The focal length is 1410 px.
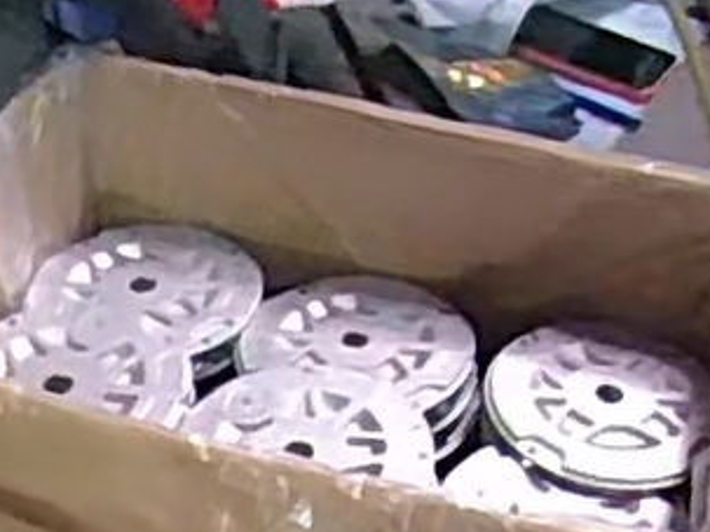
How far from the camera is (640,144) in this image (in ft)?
3.788

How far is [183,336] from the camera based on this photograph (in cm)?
81.3

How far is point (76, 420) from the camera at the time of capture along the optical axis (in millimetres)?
653

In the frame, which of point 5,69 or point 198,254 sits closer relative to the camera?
point 198,254

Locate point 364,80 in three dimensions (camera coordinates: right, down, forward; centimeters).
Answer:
(0.8, -15.2, 116.1)

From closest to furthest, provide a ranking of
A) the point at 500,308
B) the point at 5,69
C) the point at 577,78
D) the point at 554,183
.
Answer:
the point at 554,183 < the point at 500,308 < the point at 5,69 < the point at 577,78

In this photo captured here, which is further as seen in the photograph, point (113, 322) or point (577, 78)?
point (577, 78)

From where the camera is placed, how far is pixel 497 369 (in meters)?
0.792

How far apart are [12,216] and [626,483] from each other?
0.384 metres

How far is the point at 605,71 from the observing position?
120.9cm

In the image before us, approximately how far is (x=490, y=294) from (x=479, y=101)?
276 millimetres

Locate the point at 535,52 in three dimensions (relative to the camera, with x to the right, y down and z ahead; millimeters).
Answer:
(155, -183, 1200)

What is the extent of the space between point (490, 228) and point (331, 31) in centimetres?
35.3

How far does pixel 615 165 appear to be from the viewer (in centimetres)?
77.6

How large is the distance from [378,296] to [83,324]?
172 millimetres

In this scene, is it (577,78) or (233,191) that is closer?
(233,191)

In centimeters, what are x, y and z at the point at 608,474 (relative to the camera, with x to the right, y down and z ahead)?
(13.3, 11.0, 74.0)

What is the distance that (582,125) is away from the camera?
1.136 metres

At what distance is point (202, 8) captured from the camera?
3.768ft

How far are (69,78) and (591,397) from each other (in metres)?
0.365

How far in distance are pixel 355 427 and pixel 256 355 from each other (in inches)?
3.50

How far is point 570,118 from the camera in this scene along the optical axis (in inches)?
44.76

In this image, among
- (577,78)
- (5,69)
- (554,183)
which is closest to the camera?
(554,183)
